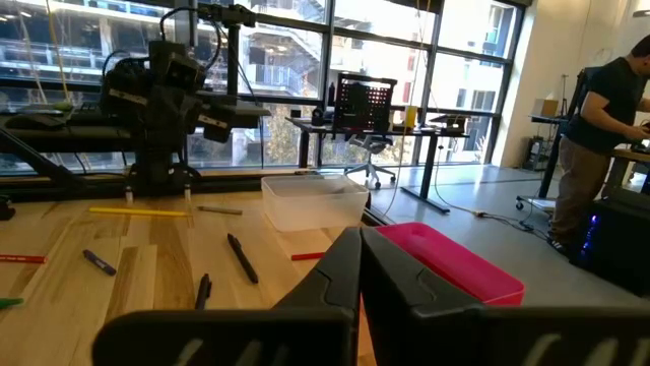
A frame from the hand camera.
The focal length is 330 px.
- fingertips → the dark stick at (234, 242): 43.3 centimeters
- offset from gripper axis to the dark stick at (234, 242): 16.1 centimeters to the left / 20.7 centimeters down
